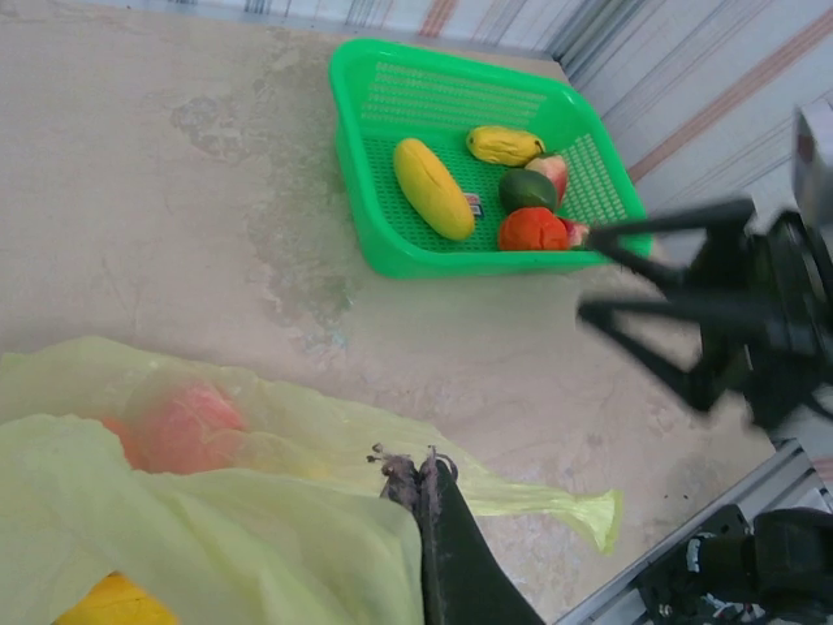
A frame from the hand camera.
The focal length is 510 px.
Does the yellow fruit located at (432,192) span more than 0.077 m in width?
no
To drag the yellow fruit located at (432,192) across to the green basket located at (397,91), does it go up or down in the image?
up
